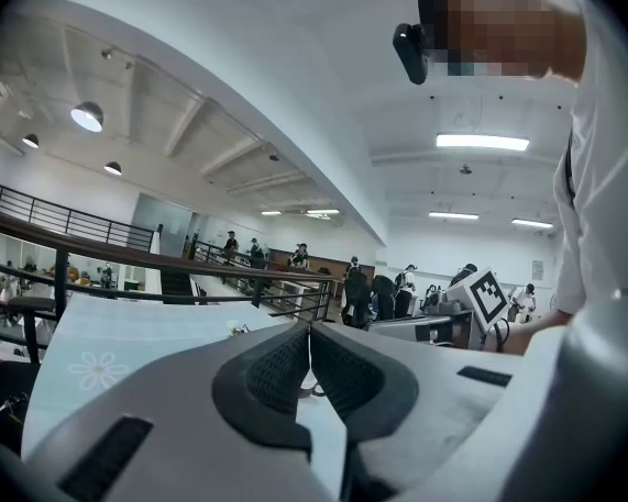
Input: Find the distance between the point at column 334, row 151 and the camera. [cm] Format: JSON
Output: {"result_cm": 200.8}
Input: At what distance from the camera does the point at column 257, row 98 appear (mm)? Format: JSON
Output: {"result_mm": 969}
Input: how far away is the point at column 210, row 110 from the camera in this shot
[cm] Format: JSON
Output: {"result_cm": 249.5}
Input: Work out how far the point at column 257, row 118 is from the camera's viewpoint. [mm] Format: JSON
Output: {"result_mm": 1078}
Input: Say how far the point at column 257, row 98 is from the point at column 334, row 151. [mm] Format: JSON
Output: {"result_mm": 1275}
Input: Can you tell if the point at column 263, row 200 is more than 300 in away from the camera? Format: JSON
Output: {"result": false}
